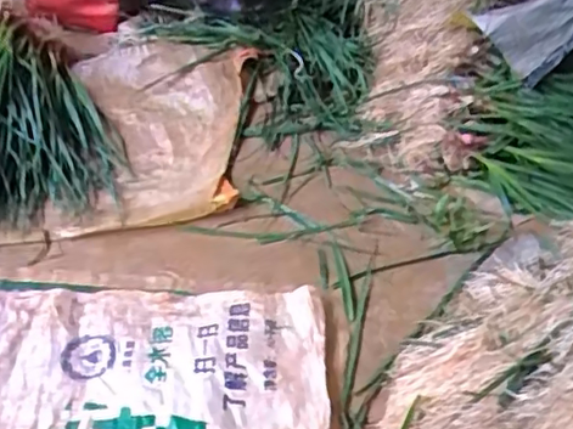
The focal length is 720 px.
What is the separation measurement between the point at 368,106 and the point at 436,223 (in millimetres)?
289

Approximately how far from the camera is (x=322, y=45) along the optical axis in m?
1.420

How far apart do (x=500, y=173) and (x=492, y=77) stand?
0.162m

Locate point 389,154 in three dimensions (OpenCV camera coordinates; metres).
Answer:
(0.180, -0.104, 1.239)

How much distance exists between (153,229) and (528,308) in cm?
62.4

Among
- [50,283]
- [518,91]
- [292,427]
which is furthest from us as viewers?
[518,91]

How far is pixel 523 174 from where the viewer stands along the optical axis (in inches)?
46.80

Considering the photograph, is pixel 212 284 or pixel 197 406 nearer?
pixel 197 406

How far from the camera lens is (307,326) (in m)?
0.974

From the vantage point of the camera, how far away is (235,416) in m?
0.878

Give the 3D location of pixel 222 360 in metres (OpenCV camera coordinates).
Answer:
(-0.083, 0.188, 0.932)

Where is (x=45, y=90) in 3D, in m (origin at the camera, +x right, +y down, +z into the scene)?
(-0.415, -0.215, 1.249)

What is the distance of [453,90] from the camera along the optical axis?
1168 millimetres

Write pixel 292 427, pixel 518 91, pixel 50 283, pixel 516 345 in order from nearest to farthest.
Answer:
pixel 516 345, pixel 292 427, pixel 50 283, pixel 518 91

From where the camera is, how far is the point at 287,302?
3.296 ft

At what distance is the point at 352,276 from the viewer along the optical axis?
1098 millimetres

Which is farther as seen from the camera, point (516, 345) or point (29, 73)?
point (29, 73)

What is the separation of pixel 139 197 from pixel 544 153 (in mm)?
700

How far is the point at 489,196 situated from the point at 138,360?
61.9 cm

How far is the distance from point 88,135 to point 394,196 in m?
0.550

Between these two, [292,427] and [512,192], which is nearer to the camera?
[292,427]

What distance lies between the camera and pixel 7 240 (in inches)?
45.29

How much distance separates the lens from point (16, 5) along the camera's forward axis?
5.126 ft
